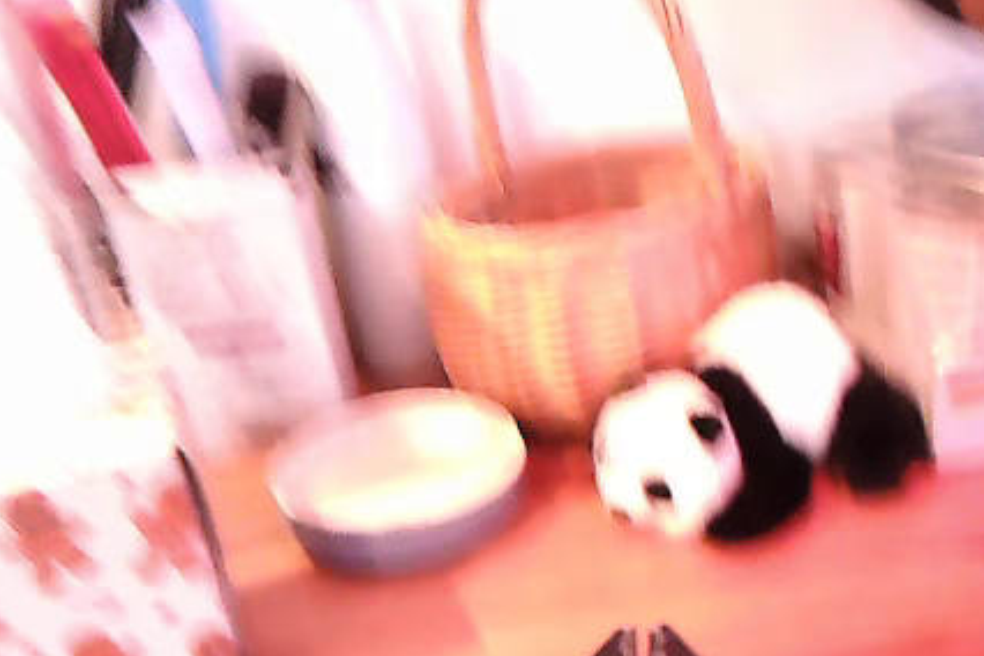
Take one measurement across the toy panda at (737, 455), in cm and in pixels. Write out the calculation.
Real span ≈ 13.4 cm
Edge pixels: (651, 527), (861, 354)
Span in the image = √((861 − 651)² + (527 − 354)²) = 272 px
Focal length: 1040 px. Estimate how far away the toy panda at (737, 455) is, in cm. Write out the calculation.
Depth = focal length × real span / span in the image = 1040 × 13.4 / 272 = 51.2 cm
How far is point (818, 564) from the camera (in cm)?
45.2
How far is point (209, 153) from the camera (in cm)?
55.7
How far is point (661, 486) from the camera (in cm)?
46.7
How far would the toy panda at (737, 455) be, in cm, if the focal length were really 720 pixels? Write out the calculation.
Depth = focal length × real span / span in the image = 720 × 13.4 / 272 = 35.5 cm
